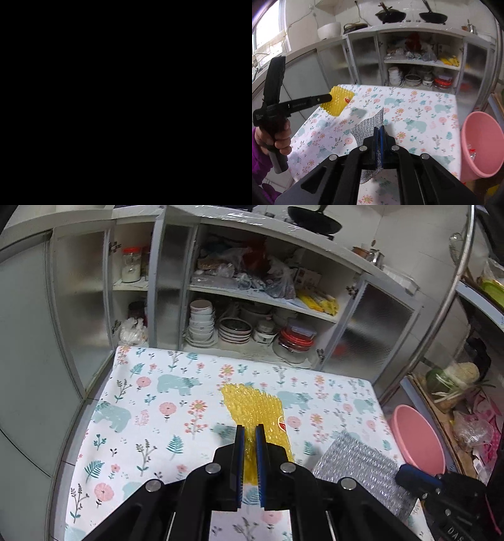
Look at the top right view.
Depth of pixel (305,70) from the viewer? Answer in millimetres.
roughly 556 millimetres
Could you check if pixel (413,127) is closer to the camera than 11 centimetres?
no
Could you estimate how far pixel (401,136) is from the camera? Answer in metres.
roughly 0.222 metres
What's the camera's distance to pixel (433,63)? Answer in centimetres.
roughly 73.8 centimetres
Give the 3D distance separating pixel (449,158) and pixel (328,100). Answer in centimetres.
roughly 30.4 centimetres
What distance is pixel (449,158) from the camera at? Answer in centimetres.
roughly 14.5 centimetres
